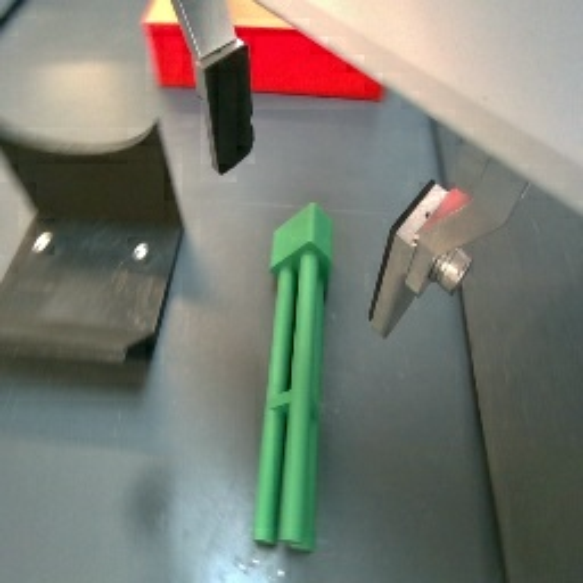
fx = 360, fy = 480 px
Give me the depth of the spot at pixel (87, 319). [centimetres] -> The camera is separated from the spot at pixel (87, 319) by 23.6 centimetres.
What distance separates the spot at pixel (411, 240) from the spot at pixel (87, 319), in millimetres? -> Taking depth into account, the spot at pixel (411, 240) and the spot at pixel (87, 319) are 216 millimetres apart.
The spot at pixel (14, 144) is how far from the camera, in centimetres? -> The spot at pixel (14, 144) sits 23.5 centimetres from the camera.
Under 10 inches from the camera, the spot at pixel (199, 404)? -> Yes.
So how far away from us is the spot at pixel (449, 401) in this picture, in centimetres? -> Along the camera's viewing axis, the spot at pixel (449, 401) is 21.8 centimetres out.
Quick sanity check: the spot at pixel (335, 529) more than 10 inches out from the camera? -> No.
